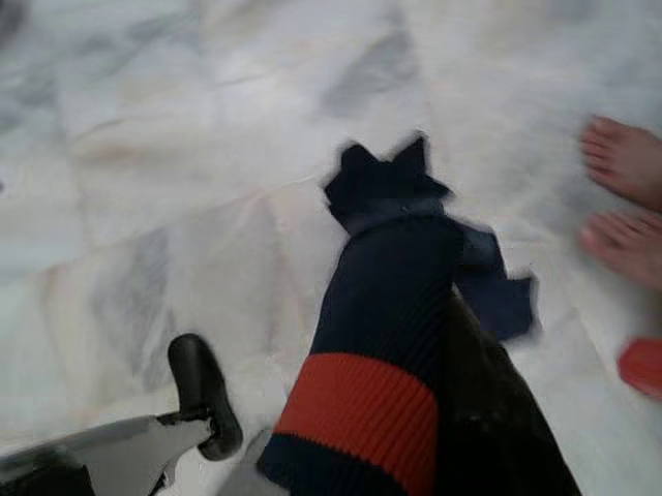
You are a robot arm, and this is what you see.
Operator: Depth reading at the surface at (462, 347), in cm? No need to be exact. Return JSON.
Robot: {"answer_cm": 7}
Operator: How far is the surface at (132, 54) from the surface at (537, 223), in cm? No need to be exact. Return JSON.
Robot: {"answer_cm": 70}
Operator: What's the distance to the surface at (281, 346) from the camera position, in cm? No need to be exact. Return JSON.
Robot: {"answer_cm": 64}
Operator: the depth at the surface at (537, 223), in cm? No need to be exact. Return JSON.
Robot: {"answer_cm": 61}
Operator: Is the separation between the surface at (181, 169) and the camera under 140 centimetres? Return JSON.
Robot: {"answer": true}
Operator: Is the gap between the camera and the surface at (554, 250) smaller than 40 centimetres? Return JSON.
Robot: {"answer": false}
Operator: Estimate the camera's range to the surface at (207, 342). (Unit: cm) No need to be exact. Return JSON.
Robot: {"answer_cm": 66}
Operator: Not the pixel distance, the real one: how far is the surface at (181, 169) from the surface at (462, 347), in cm? No need to be exact. Return JSON.
Robot: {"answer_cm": 67}
